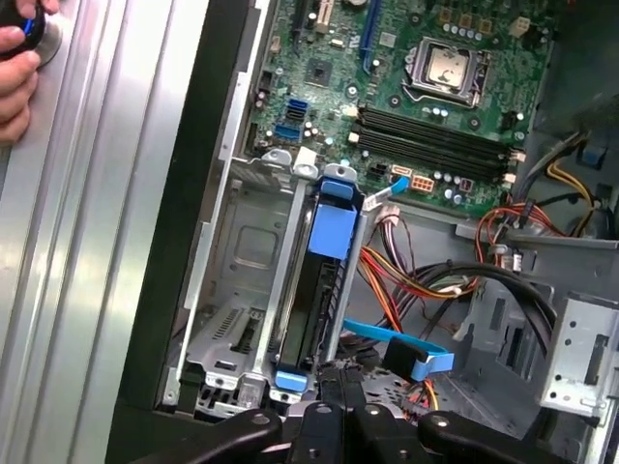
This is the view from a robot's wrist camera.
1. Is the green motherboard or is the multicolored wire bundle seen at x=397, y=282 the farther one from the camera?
The green motherboard.
